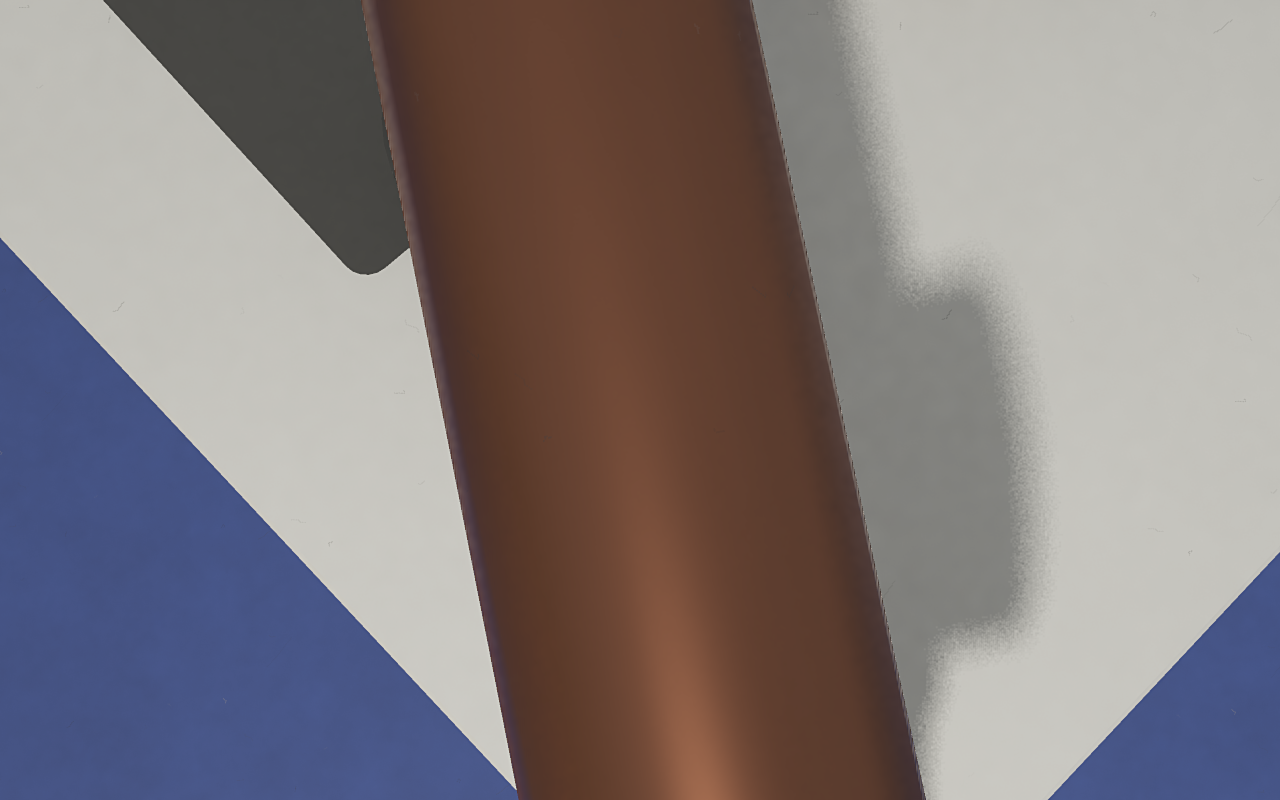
Are the camera and the spot at [246, 631] separated by more than 2200 millimetres? no
How far back from the lens is the spot at [566, 728], in millimeters? No need to be exact. It's about 299 millimetres away.
how about the spot at [902, 429], is it farther than 400 millimetres from the camera yes
Can you tell if the spot at [734, 530] is more than 100 millimetres away from the camera? yes
Please tell me the depth of the spot at [515, 736] as seen from the camera. Use millimeters. No need to be exact. I'd say 316 millimetres.
The spot at [859, 452] is how far from the camera, in millimeters? No need to be exact. The camera is 696 millimetres from the spot at [859, 452].
